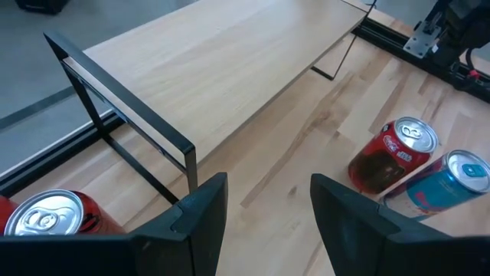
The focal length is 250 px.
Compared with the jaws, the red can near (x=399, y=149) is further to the right in the image.
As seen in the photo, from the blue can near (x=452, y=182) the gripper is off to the left.
